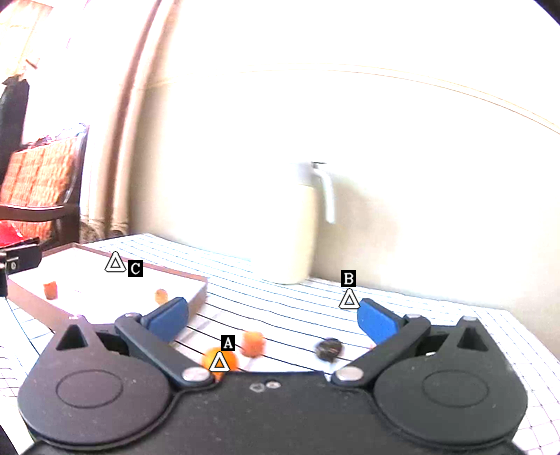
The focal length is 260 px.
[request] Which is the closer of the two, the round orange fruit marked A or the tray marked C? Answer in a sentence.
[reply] I'd say the round orange fruit.
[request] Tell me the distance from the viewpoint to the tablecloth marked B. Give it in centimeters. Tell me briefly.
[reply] 52.9 centimetres, roughly.
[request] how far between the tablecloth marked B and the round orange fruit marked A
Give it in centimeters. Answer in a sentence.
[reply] It's about 36.0 centimetres.
